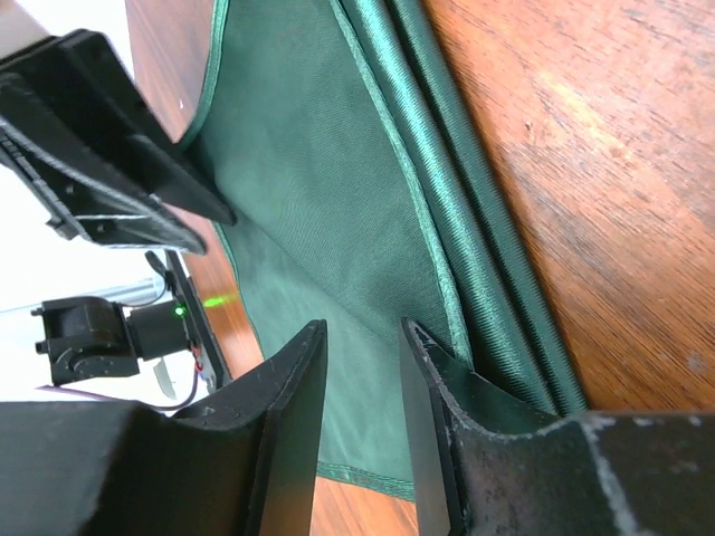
Looking at this photo, what's the depth of point (x=398, y=503) in cm? Leave out the unit. 19.3
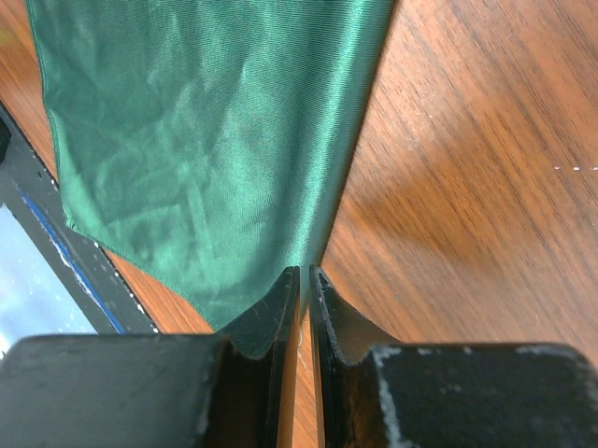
Looking at this photo, what's the depth of point (x=32, y=301) in cm? Leave out the unit. 46.6
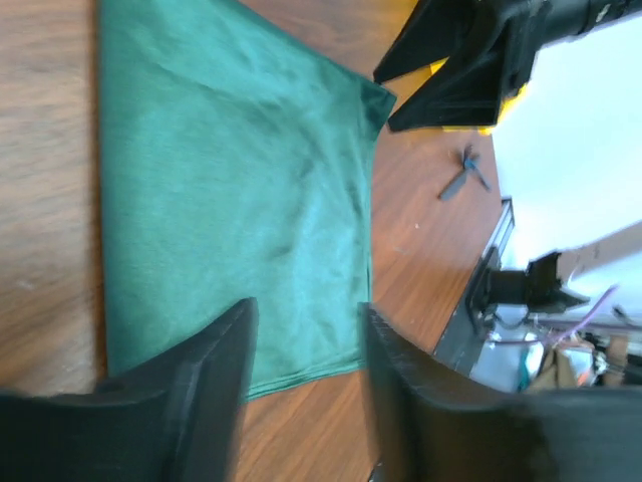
Looking at this photo, what's the depth of point (x=98, y=198) in cm? Leave out the unit. 17.7
